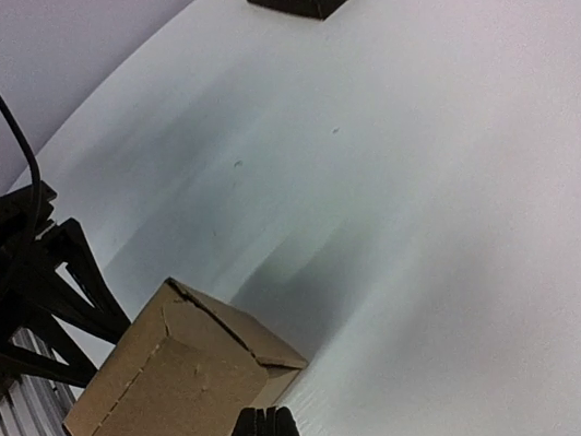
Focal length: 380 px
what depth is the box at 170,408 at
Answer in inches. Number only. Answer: 6.0
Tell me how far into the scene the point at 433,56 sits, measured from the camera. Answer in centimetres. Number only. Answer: 31.1
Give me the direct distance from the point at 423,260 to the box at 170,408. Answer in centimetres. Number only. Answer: 18.1
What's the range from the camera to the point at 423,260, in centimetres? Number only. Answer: 24.3
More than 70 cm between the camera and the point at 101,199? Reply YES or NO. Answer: NO
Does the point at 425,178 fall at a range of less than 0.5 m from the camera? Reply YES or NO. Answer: YES
